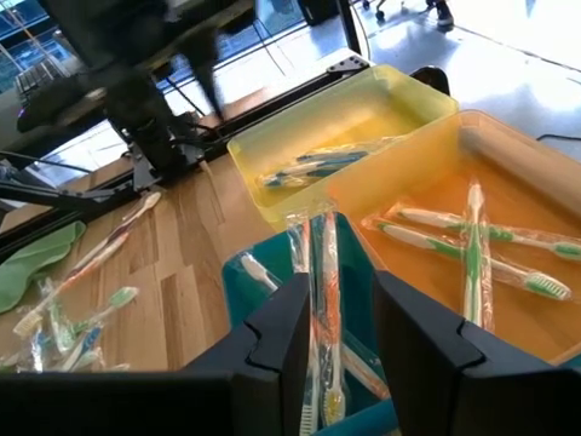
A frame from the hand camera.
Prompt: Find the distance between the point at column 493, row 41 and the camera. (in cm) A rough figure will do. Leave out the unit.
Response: 232

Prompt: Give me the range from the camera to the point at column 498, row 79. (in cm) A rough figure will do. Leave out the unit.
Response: 203

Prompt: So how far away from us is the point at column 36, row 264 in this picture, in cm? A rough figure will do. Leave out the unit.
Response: 60

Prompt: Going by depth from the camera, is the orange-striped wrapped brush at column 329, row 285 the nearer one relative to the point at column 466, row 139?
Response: yes

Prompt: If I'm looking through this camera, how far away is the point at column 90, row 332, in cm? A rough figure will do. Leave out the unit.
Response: 47

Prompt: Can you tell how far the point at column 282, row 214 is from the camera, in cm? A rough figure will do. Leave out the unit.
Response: 41

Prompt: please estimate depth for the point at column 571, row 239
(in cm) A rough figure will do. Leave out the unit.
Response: 32

